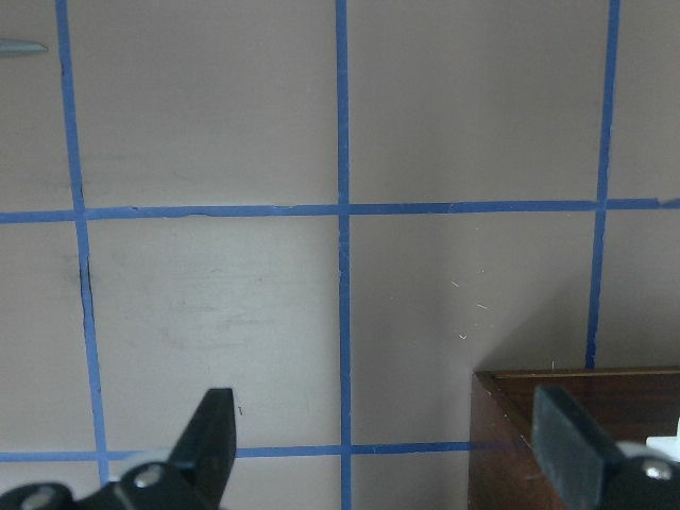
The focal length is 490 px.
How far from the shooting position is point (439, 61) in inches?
17.65

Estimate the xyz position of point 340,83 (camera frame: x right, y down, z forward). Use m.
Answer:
(-0.004, -0.152, 0.439)

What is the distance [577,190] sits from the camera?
0.463 metres

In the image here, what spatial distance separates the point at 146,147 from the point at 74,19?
12.5 cm

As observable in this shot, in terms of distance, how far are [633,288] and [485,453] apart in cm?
21.4

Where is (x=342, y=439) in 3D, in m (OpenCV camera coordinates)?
(-0.002, 0.182, 0.481)

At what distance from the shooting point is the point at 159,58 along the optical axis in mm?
445

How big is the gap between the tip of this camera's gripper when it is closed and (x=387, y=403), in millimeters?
334

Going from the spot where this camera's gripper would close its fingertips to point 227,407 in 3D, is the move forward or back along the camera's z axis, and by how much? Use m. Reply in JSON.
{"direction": "back", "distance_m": 0.023}

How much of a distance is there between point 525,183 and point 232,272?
0.290 meters

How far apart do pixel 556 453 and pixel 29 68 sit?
50.5 centimetres

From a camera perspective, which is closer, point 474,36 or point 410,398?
point 474,36

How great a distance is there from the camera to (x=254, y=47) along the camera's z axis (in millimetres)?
446

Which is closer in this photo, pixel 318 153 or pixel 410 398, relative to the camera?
pixel 318 153

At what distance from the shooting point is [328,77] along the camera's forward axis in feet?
1.453

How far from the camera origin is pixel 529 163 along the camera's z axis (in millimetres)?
460

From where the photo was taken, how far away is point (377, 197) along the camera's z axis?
456 mm

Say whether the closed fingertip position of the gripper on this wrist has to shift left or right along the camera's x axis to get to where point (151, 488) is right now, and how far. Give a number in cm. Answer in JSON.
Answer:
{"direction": "left", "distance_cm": 5.0}

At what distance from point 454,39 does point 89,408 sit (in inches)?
19.24

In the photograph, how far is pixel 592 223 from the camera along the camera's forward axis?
0.467 metres

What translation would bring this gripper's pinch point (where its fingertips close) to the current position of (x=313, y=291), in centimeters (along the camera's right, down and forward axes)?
(-4.1, -2.2, 30.8)

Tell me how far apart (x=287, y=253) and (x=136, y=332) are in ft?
0.541

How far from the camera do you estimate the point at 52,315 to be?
1.527 ft

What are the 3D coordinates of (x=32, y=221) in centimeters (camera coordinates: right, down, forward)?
(-28.7, -3.0, 45.0)
